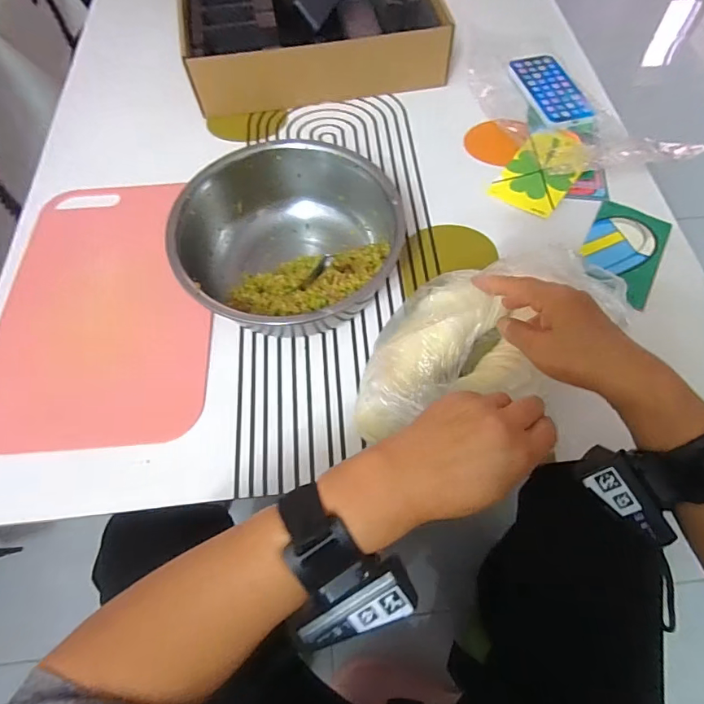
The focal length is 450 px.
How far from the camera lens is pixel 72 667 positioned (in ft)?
0.75

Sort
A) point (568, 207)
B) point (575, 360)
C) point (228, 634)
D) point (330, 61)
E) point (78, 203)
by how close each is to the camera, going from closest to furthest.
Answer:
point (228, 634), point (575, 360), point (568, 207), point (78, 203), point (330, 61)

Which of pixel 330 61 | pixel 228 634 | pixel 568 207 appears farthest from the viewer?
pixel 330 61

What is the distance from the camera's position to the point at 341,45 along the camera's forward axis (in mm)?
648

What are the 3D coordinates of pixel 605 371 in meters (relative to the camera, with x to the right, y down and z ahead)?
(0.162, 0.012, 0.279)

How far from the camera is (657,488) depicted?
0.28 m

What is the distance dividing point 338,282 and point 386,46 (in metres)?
0.44

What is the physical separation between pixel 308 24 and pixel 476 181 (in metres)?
0.35

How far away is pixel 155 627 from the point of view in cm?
23.8

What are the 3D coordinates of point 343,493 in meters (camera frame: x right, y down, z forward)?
(-0.004, 0.080, 0.257)

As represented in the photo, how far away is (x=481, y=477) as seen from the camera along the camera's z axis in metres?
0.26

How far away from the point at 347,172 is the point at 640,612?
51.9 centimetres

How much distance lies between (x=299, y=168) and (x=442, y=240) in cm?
18.0

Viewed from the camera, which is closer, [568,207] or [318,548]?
[318,548]

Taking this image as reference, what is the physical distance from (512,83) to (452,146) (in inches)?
6.03

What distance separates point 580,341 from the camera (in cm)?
28.8

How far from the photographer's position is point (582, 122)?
0.60 meters

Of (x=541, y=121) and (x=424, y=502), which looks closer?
(x=424, y=502)

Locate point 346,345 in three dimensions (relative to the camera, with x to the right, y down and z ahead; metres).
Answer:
(-0.005, -0.007, 0.474)

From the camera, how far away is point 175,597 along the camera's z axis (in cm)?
24.5

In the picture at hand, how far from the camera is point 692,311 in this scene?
48.9 cm

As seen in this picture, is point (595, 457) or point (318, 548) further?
point (595, 457)

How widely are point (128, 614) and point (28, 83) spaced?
1.17 meters
